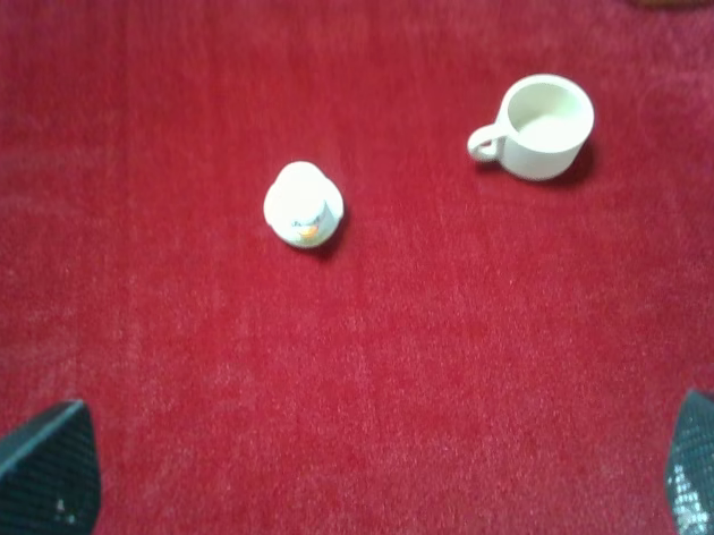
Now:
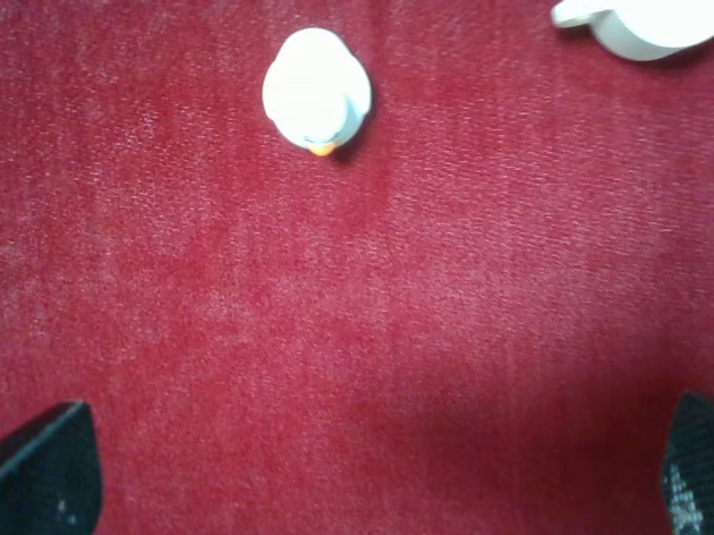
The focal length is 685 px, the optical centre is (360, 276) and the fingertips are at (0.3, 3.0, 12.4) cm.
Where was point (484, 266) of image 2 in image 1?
[445, 332]
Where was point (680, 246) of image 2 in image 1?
[603, 308]
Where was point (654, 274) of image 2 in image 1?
[588, 331]
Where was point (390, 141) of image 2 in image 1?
[361, 243]
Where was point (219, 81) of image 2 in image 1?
[232, 210]
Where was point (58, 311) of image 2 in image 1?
[86, 386]
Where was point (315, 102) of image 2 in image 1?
[302, 195]
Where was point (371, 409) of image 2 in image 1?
[359, 462]
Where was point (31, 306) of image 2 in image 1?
[64, 383]
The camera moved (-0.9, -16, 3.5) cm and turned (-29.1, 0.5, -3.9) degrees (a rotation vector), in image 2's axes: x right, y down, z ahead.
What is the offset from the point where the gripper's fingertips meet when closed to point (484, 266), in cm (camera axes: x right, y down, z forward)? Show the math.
In image 1: (445, 332)
Lens distortion: small
With the camera's turn undone = (445, 332) rotated by (29.1, -0.5, 3.9) degrees = (455, -28)
Parallax in y = -28 - 266 = -294 px
Pixels from centre = -28 - 276 = -304 px
Depth = (focal length · move down - pixels from centre · move ahead) / parallax = (685 · (-16) - (-304) · 3.5) / (-294) = (-10960 - (-1064)) / (-294) = -9896 / (-294) = 33.7 cm
Right of the camera = (x - centre x) · depth / focal length = (484 - 360) · 33.7 / 685 = 6.1 cm
Down from the camera = (y - centre y) · depth / focal length = (266 - 276) · 33.7 / 685 = -0.5 cm
From the fingertips = (right, down, depth) - fingertips = (6.1, -0.5, 33.7) - (0.3, 3.0, 12.4) = (5.8, -3.5, 21.3) cm
If I closed now, would that point be between the fingertips? no
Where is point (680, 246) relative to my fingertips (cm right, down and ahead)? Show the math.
In image 1: (603, 308)
Lens distortion: small
With the camera's turn undone = (603, 308) rotated by (29.1, -0.5, 3.9) degrees = (632, -44)
Parallax in y = -44 - 246 = -290 px
Pixels from centre = -44 - 276 = -320 px
Depth = (focal length · move down - pixels from centre · move ahead) / parallax = (685 · (-16) - (-320) · 3.5) / (-290) = (-10960 - (-1120)) / (-290) = -9840 / (-290) = 33.9 cm
Right of the camera ≈ 15.6 cm
Down from the camera ≈ -1.5 cm
From the fingertips = (right, down, depth) - fingertips = (15.6, -1.5, 33.9) - (0.3, 3.0, 12.4) = (15.3, -4.5, 21.5) cm
If I closed now, would that point be between the fingertips? no
